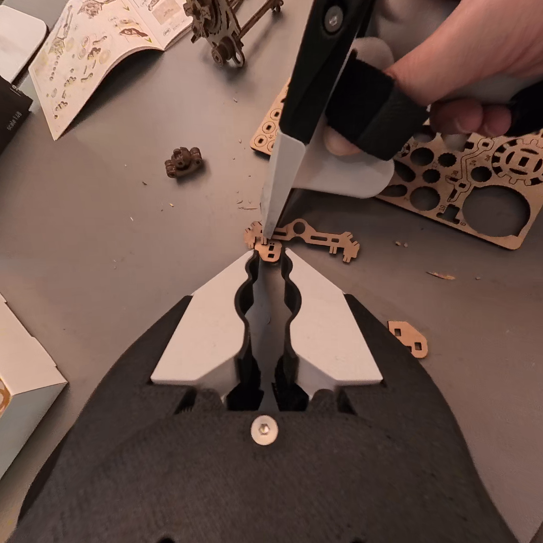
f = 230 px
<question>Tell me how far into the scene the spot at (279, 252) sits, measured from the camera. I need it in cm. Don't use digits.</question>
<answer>Fifteen centimetres</answer>
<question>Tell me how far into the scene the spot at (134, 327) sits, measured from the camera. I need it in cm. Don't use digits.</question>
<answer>Seventeen centimetres</answer>
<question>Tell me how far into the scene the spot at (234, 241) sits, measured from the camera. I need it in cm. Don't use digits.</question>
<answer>Seventeen centimetres</answer>
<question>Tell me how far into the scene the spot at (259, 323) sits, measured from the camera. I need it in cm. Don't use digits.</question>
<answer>Fifteen centimetres</answer>
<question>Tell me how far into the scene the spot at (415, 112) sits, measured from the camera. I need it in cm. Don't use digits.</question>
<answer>Eight centimetres</answer>
